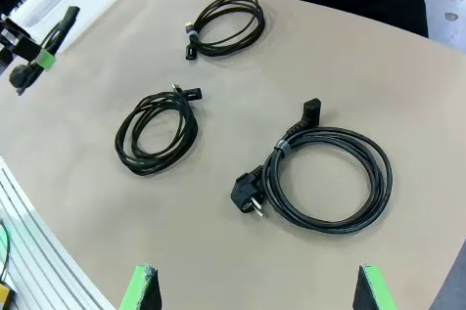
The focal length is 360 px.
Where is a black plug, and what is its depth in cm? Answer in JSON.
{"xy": [247, 196], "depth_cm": 41.9}
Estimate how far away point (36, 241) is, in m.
0.727
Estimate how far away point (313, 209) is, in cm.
42.3
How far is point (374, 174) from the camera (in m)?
0.409
